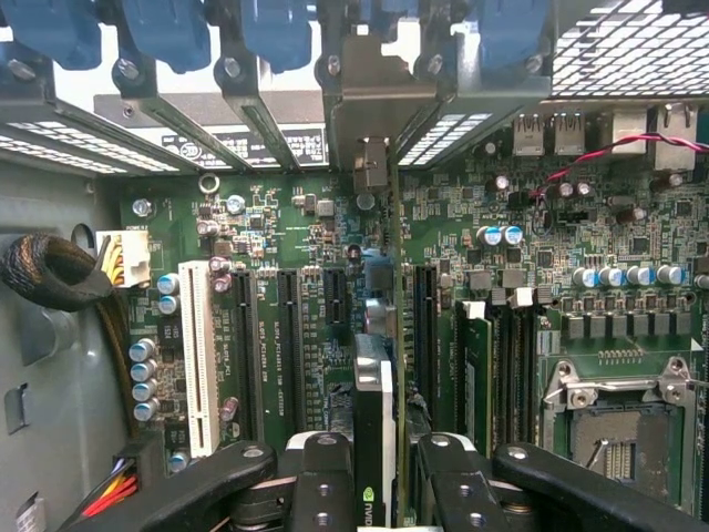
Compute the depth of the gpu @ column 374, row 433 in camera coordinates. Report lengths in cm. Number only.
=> 13.2
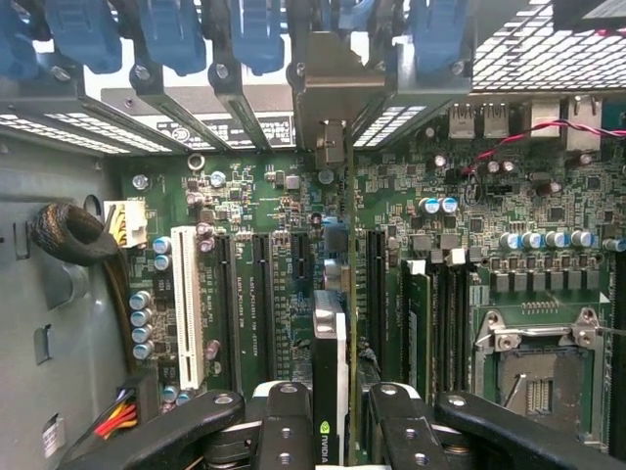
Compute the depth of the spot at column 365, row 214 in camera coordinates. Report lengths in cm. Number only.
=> 21.2
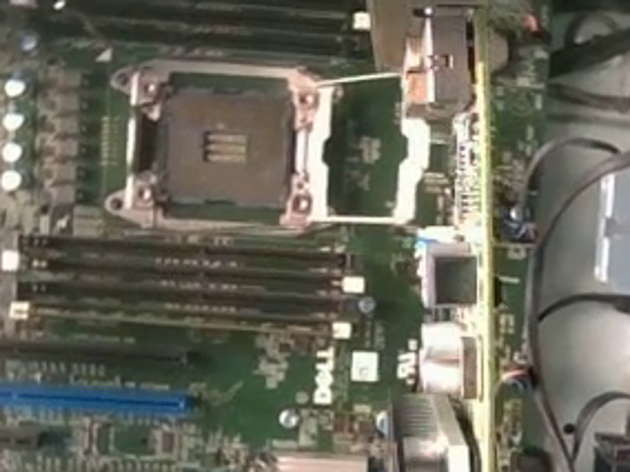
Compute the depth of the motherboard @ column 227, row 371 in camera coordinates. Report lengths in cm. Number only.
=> 40.0
